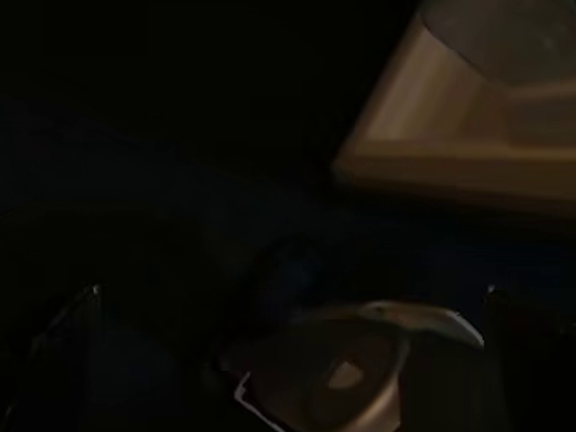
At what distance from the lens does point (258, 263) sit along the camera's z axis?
67.6 centimetres

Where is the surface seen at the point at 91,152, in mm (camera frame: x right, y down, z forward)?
(-193, -63, 631)

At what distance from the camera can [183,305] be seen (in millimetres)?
656

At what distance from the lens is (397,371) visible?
0.984ft

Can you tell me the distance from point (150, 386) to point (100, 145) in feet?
0.809

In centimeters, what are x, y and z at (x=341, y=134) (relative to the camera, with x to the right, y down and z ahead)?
(5.5, -8.6, 69.7)

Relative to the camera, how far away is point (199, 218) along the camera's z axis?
0.660 meters

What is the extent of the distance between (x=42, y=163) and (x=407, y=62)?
13.95 inches

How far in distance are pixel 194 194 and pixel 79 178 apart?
113mm

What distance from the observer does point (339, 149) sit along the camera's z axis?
659 mm

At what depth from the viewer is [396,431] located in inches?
12.08

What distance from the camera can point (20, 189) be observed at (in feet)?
1.987

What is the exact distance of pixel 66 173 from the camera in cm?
62.2

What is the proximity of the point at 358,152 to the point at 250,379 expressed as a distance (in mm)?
225

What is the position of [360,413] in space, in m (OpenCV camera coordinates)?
(0.036, 0.097, 0.321)

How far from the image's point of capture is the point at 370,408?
319mm
